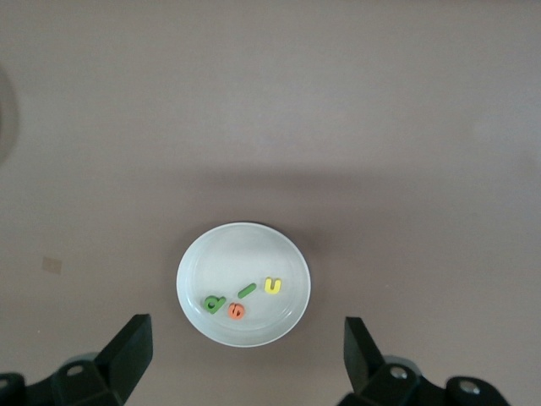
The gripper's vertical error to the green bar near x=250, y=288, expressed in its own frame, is 108 mm down.
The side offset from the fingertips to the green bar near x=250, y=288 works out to 20 mm left.
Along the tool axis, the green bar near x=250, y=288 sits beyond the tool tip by 331 mm.
